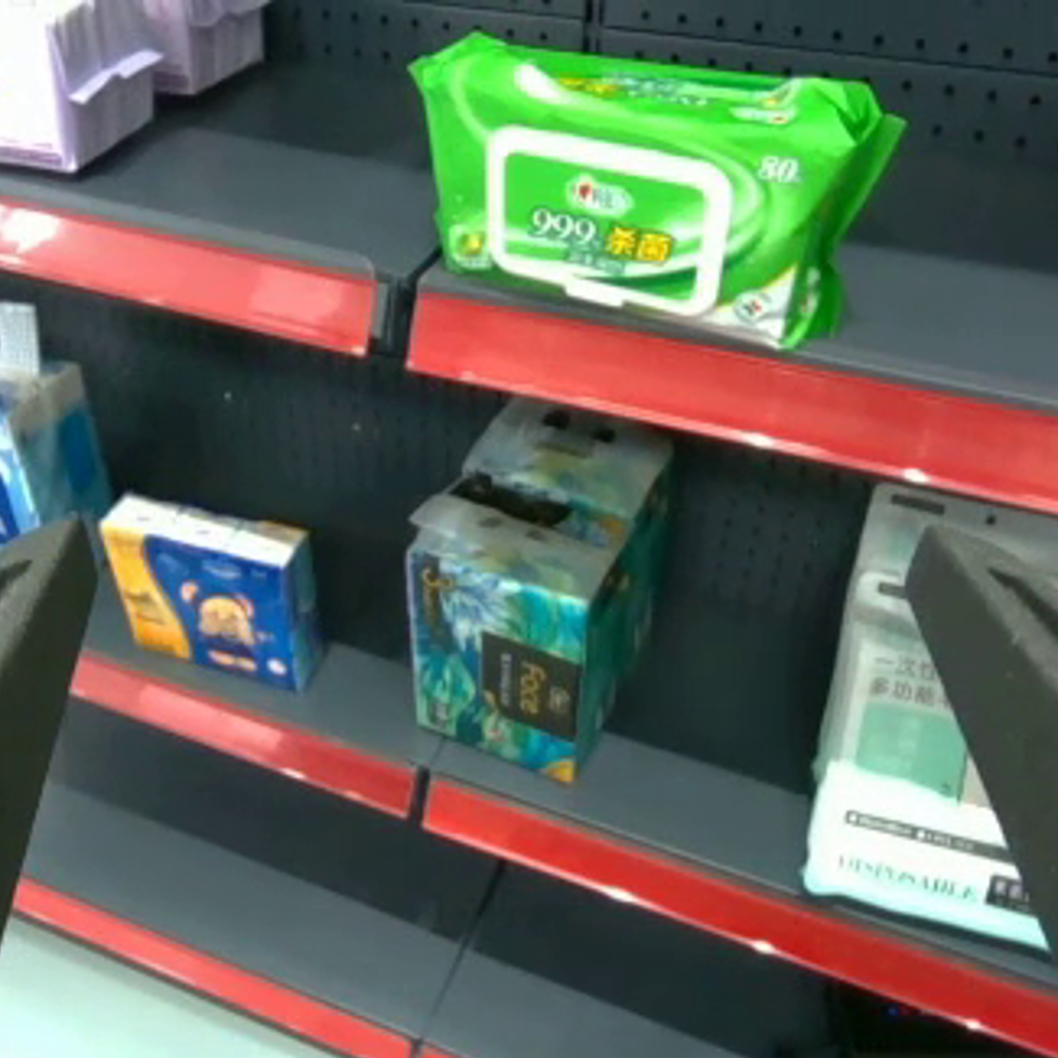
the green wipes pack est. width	4.1 inches.
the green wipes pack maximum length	7.4 inches.
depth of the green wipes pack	17.9 inches.
